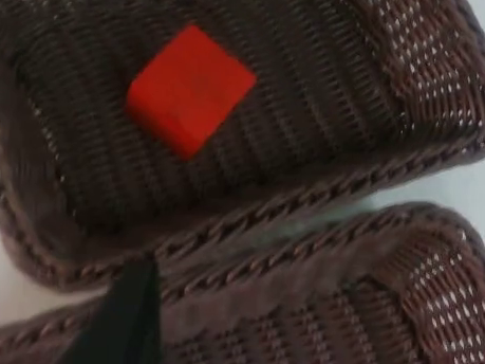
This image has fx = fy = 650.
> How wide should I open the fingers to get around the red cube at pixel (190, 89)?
49 millimeters.
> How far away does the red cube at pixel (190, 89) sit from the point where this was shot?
339 millimeters.
